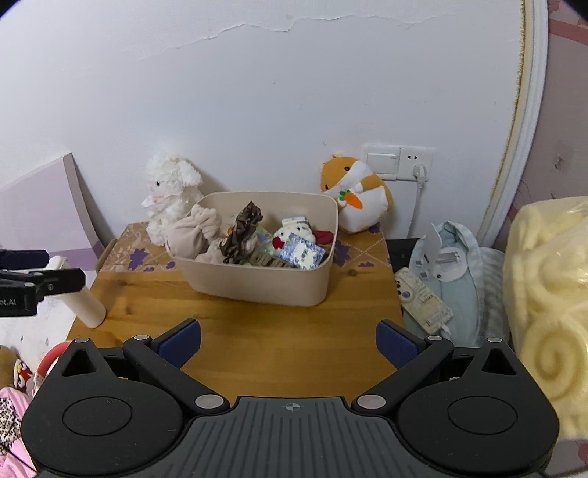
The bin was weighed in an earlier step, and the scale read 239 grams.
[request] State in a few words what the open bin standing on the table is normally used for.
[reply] Storing and holding small items
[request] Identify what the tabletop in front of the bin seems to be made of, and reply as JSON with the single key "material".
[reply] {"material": "wood"}
[request] need distance the spot at (422, 296) to the white lamb plush at (169, 198)
Write numbers in words.
[reply] Fifty-eight centimetres
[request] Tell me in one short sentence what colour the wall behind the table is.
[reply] The wall is white.
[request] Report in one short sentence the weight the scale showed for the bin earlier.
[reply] The scale showed 239 grams.
[request] Distance of the beige bin at (257, 286) relative to the orange hamster plush at (354, 195)? Write numbers in words.
[reply] Twenty-eight centimetres
